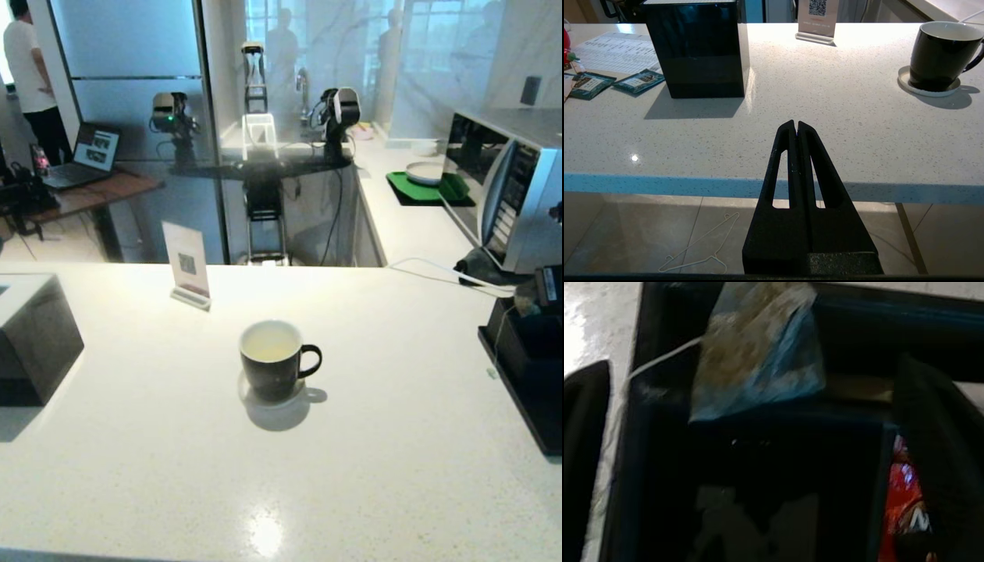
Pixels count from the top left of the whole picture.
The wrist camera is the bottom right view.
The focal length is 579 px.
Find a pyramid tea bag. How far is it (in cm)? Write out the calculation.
Location: (758, 336)
Opposite edges: (701, 336), (817, 324)
Apparent size = √((817 − 701)² + (336 − 324)²) = 117 px
Physical size ≈ 3.3 cm
Depth = focal length × physical size ÷ apparent size = 579 × 3.3 ÷ 117 = 16.3 cm
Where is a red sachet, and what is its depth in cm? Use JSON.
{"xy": [909, 524], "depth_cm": 21.2}
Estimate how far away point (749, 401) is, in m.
0.166
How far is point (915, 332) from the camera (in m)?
0.185
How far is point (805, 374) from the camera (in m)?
0.170
